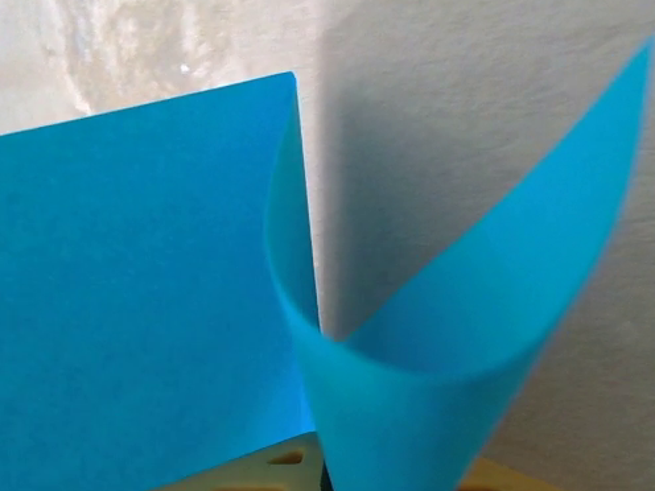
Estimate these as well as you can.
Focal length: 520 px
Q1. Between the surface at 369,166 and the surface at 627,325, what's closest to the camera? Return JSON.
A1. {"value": "surface at 627,325"}

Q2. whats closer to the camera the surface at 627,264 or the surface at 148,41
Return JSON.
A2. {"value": "surface at 627,264"}

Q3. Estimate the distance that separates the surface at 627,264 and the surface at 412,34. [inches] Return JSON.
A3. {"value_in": 1.7}

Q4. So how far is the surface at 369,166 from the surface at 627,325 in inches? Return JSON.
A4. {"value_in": 1.8}

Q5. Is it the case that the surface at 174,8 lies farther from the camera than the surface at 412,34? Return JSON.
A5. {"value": true}

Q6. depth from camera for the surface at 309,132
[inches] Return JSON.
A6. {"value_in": 3.8}

